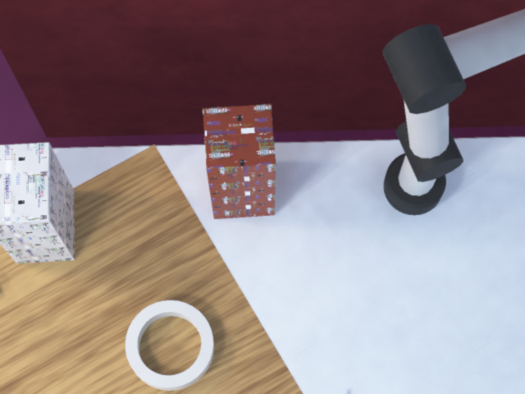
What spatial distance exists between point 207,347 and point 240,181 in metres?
0.21

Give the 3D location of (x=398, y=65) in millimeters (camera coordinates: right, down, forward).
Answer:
(123, -120, 1004)

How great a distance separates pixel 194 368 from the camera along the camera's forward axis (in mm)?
1298

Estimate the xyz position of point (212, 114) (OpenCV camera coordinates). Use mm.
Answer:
(-55, -91, 1221)

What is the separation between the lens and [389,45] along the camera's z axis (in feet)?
3.31

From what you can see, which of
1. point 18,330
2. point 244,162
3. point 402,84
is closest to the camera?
point 402,84

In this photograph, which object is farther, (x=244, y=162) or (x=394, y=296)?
(x=394, y=296)

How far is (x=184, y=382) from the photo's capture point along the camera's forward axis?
1.29 meters

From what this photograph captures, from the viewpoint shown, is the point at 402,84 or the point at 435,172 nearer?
the point at 402,84

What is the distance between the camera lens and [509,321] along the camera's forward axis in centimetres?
134.0

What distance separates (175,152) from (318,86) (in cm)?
51.9

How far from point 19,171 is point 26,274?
0.19 m

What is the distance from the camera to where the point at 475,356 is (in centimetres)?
132.6

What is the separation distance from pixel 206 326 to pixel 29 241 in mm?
230

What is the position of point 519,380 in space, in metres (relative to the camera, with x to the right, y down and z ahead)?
(0.307, 0.219, 1.317)

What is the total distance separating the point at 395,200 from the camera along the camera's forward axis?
4.445 feet

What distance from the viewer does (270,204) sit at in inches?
52.69

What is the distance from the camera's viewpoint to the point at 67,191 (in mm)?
1339

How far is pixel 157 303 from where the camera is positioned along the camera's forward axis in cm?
132.3

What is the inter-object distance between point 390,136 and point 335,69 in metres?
0.30

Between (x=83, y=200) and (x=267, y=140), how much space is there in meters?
0.30

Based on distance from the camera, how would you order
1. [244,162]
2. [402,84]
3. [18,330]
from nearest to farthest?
1. [402,84]
2. [244,162]
3. [18,330]
